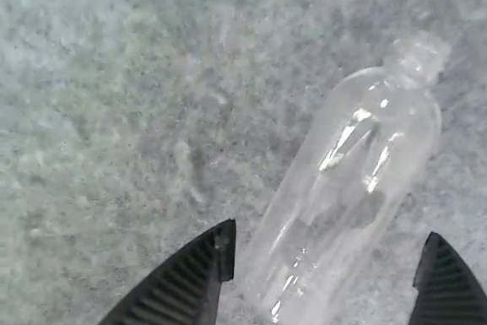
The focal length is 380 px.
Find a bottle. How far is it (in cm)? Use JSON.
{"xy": [370, 143], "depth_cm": 16.3}
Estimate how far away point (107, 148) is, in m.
0.150
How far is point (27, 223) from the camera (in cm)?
15.5
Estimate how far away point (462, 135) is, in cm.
16.9
